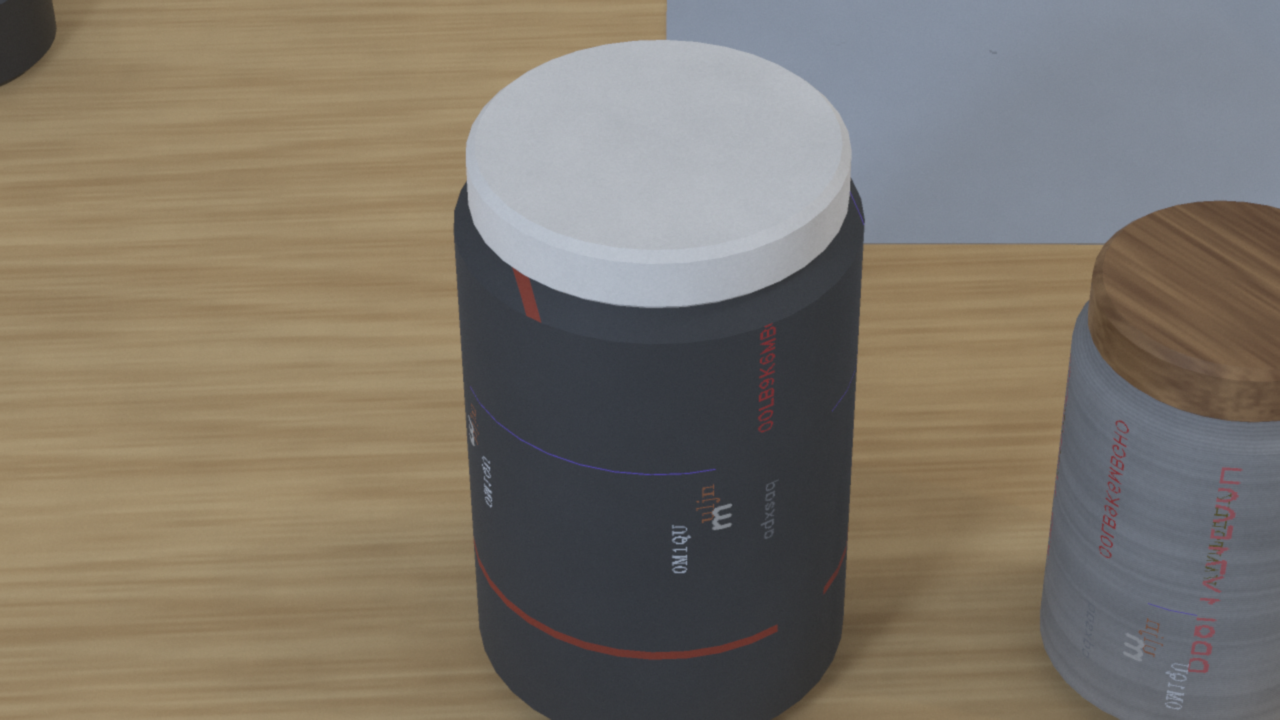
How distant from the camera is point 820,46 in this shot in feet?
2.886

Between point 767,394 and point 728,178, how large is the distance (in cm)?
4.6

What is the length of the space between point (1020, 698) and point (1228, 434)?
10.4cm

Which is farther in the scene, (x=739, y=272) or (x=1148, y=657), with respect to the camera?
(x=1148, y=657)

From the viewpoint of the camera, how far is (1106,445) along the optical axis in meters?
0.602

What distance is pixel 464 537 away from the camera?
27.67 inches

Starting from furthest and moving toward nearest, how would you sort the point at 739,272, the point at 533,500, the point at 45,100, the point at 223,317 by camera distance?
the point at 45,100 > the point at 223,317 > the point at 533,500 > the point at 739,272

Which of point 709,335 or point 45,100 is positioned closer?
point 709,335

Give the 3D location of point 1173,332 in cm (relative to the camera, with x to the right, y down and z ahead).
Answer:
(11.4, -0.6, 58.4)

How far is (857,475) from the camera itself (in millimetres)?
720

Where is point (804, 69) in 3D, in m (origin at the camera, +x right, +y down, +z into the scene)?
(0.052, -0.092, 0.869)

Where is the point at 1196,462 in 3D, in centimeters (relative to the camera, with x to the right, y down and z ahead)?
(12.0, 2.2, 58.7)

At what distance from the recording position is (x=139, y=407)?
0.744 m

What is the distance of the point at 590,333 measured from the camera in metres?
0.564

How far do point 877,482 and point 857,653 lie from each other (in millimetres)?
63

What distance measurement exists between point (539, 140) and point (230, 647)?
16.7 cm

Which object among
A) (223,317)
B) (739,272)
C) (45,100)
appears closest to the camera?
(739,272)

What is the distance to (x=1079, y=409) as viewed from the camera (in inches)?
23.99

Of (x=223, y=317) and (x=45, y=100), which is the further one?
(x=45, y=100)

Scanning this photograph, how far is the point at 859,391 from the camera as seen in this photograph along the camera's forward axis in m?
0.747

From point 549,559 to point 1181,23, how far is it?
373 millimetres

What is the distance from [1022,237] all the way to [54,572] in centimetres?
29.5

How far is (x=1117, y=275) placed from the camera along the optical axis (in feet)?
1.966
